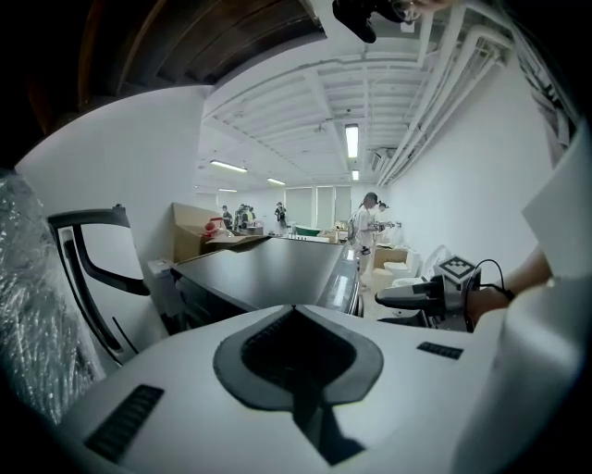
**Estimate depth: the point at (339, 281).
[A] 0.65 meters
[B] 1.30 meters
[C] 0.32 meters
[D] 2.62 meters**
C

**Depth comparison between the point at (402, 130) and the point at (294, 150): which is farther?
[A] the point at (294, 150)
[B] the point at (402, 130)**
A

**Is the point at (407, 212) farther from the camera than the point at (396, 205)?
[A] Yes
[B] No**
B

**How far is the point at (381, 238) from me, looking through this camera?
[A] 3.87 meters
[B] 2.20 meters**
A

